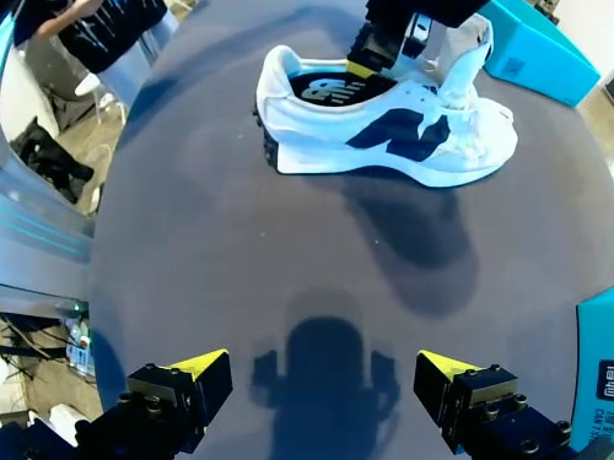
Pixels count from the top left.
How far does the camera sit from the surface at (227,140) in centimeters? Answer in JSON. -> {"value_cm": 29}
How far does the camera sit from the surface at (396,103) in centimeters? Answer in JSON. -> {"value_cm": 18}
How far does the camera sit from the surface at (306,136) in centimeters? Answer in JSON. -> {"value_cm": 22}
